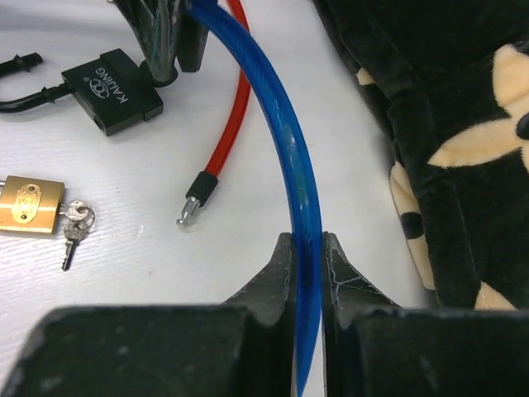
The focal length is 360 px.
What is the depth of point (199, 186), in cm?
28.3
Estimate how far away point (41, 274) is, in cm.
23.0
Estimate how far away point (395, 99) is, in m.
0.371
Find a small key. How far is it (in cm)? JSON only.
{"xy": [75, 227], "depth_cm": 24.5}
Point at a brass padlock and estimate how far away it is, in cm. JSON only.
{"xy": [26, 214], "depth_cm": 22.8}
